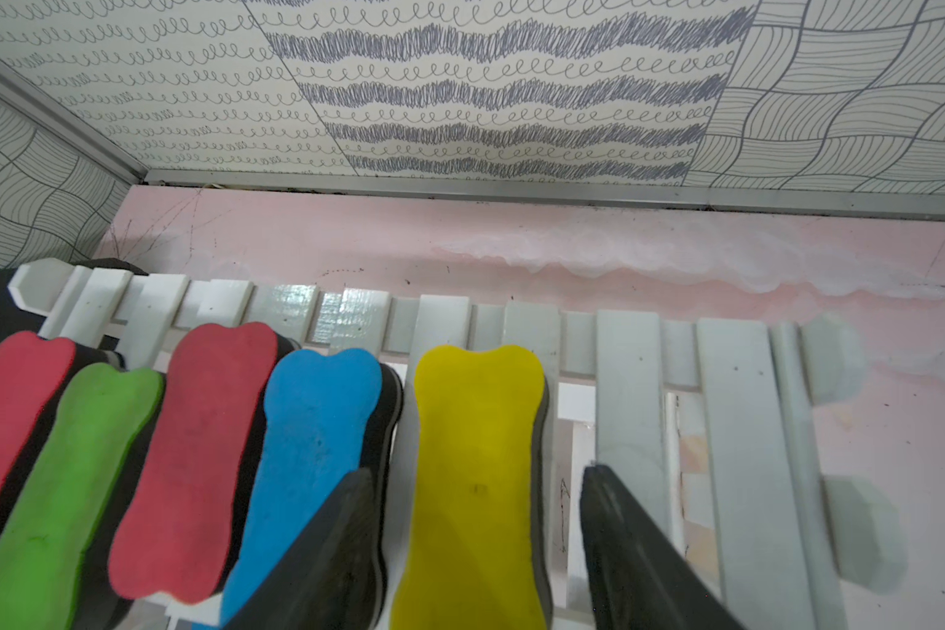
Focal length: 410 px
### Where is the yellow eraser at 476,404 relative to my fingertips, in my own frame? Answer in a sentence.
The displacement from the fingertips to the yellow eraser at 476,404 in the end-effector frame is 0.0 centimetres to the right, 0.3 centimetres up and 2.1 centimetres forward.

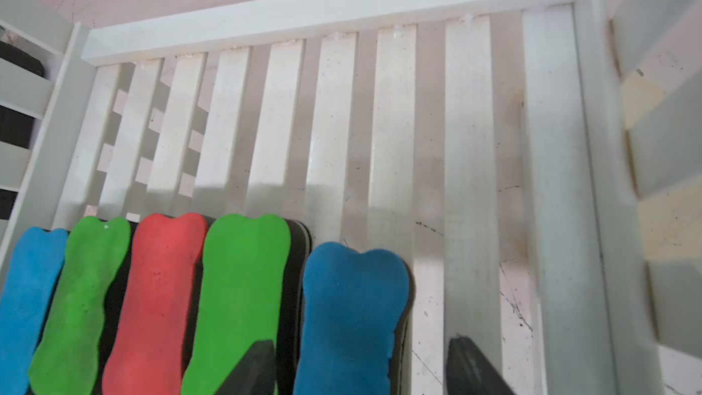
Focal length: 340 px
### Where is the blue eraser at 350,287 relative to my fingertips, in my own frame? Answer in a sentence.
The displacement from the fingertips to the blue eraser at 350,287 in the end-effector frame is 0.3 centimetres to the left, 0.1 centimetres up and 2.3 centimetres forward.

